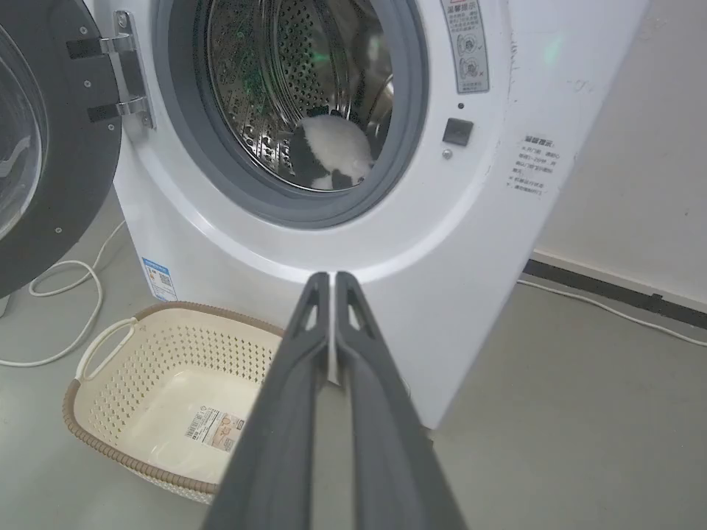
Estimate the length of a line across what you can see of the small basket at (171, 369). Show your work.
Real size ≈ 25.1 cm
Endpoints: (129, 470), (199, 305)
Size in pixels = √((199 - 129)² + (470 - 305)²) = 179 px
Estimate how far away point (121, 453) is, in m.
0.412
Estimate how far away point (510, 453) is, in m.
0.574
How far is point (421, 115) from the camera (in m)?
0.334
